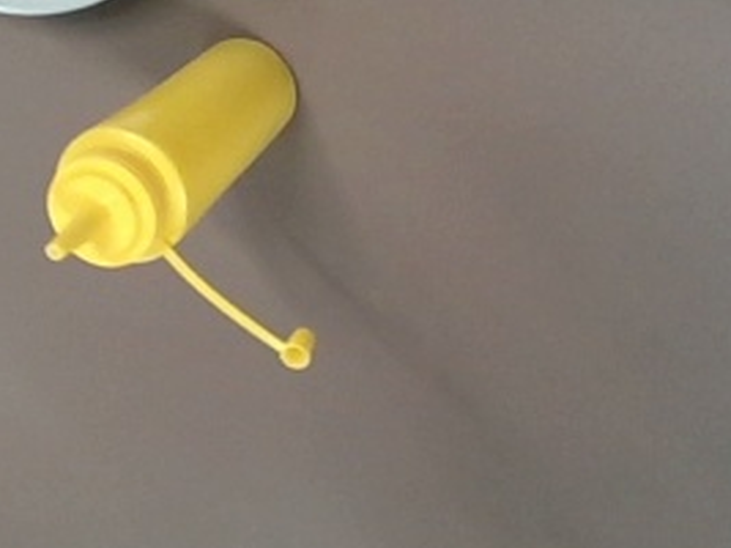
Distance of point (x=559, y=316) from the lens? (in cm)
Maybe 48.1 cm.
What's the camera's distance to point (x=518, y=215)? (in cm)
Around 46.4 cm.
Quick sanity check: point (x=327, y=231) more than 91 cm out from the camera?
no
